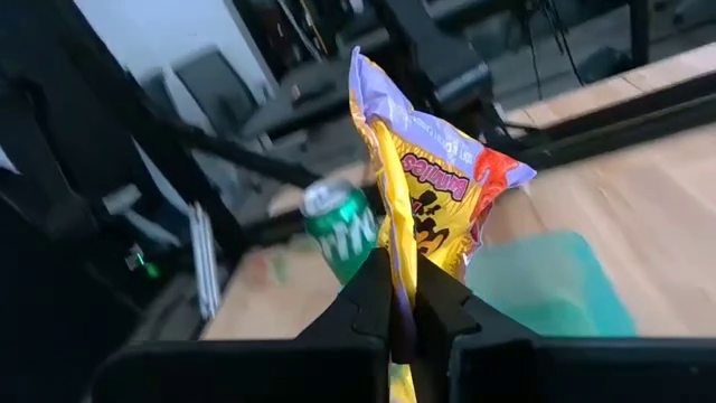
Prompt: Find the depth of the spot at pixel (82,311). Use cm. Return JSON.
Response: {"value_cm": 184.3}

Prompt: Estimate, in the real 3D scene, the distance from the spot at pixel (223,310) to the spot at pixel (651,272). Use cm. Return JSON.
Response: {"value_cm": 46.5}

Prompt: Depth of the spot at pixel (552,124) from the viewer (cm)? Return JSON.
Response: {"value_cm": 47.9}

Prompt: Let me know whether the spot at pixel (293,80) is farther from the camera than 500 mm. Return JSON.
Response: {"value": true}

